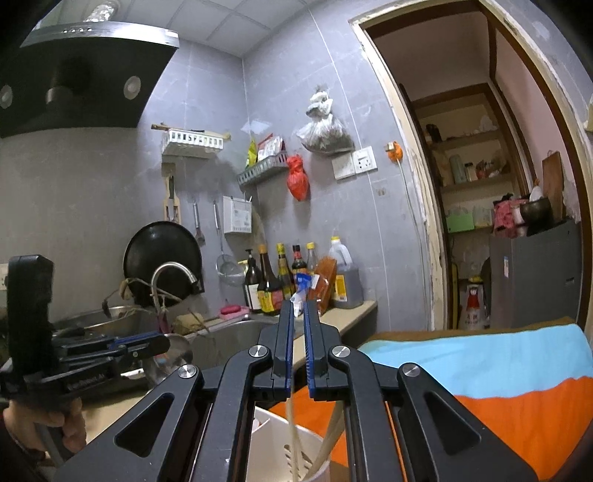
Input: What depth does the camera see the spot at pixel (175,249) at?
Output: The spot at pixel (175,249) appears at a camera distance of 749 mm.
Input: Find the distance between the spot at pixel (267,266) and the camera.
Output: The distance from the camera to the spot at pixel (267,266) comes out to 862 mm.
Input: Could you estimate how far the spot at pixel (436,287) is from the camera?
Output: The estimated depth of the spot at pixel (436,287) from the camera is 647 mm.
